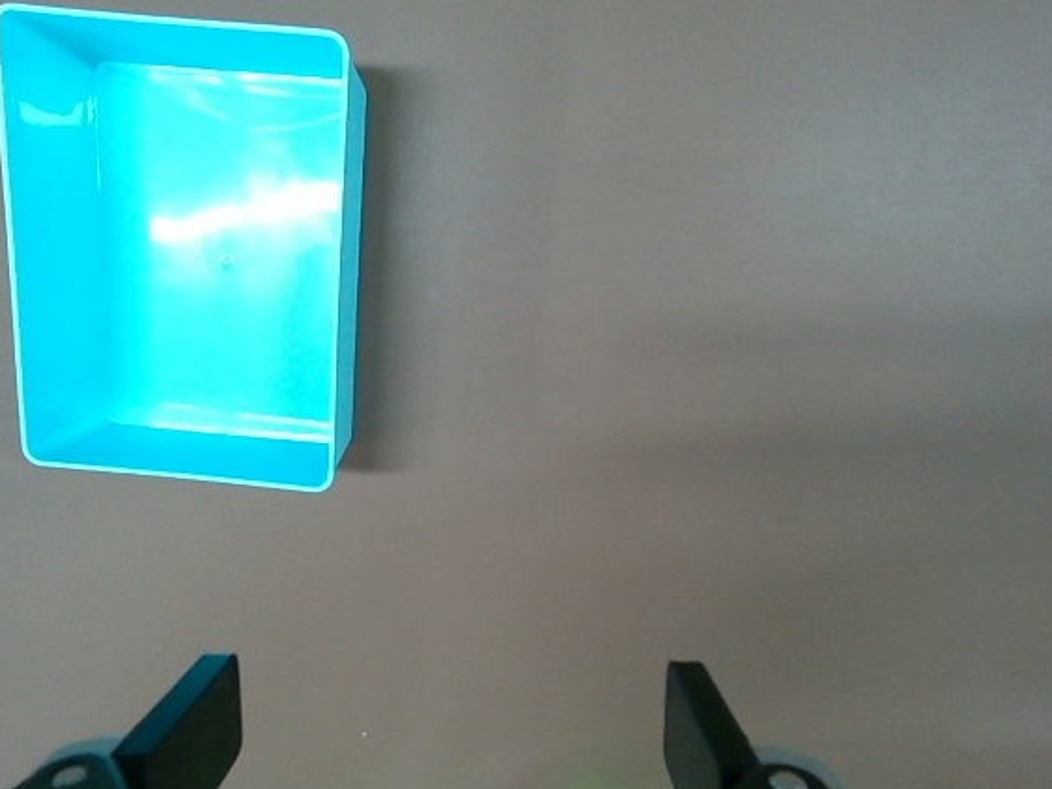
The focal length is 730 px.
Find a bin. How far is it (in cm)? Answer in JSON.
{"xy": [178, 251], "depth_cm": 60.8}
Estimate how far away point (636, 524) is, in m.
0.652
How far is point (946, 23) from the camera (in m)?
0.545
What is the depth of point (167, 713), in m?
0.125
